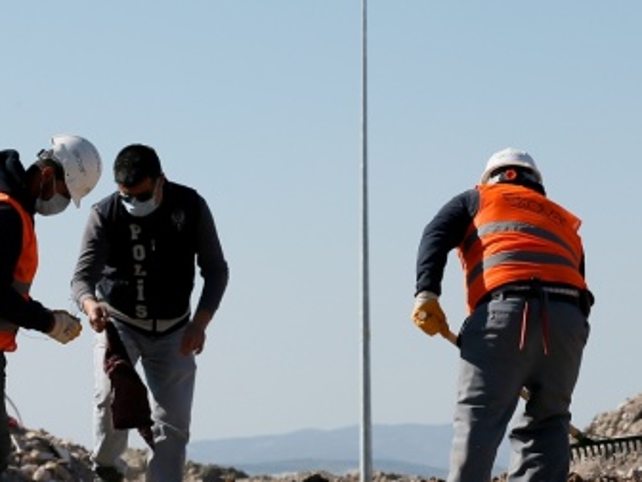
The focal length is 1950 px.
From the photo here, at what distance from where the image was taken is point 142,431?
996 cm

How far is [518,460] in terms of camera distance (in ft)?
29.5

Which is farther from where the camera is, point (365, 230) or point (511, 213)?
point (365, 230)

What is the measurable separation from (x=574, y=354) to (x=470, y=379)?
515 mm

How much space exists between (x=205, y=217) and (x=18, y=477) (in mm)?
7211

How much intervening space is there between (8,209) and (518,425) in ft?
8.34

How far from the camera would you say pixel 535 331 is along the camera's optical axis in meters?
8.60

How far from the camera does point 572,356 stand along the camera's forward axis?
28.8ft

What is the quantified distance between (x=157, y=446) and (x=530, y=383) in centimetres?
217

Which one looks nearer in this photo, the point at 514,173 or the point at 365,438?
the point at 514,173

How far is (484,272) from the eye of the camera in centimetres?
872

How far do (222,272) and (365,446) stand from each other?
11304 millimetres

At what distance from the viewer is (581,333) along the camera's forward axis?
8.79 metres

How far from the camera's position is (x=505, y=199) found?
8804mm

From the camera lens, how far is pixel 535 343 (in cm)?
861

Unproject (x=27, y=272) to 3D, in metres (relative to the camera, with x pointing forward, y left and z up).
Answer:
(9.10, 1.37, -0.15)

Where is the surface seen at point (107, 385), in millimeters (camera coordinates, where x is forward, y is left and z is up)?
(9968, 1093, -741)

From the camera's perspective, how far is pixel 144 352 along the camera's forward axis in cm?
999

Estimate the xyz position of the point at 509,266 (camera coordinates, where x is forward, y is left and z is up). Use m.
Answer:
(8.66, -0.83, -0.11)

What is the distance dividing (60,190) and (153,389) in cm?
127

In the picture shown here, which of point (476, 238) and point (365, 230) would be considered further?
point (365, 230)
